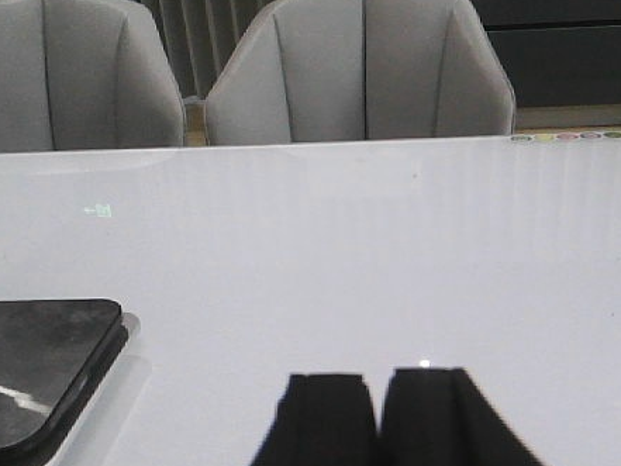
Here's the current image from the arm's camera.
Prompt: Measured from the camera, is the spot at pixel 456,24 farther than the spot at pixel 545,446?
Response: yes

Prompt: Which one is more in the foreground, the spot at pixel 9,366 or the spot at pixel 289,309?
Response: the spot at pixel 9,366

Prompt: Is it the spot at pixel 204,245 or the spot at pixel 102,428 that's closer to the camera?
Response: the spot at pixel 102,428

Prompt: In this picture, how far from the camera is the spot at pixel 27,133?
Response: approximately 1.211 m

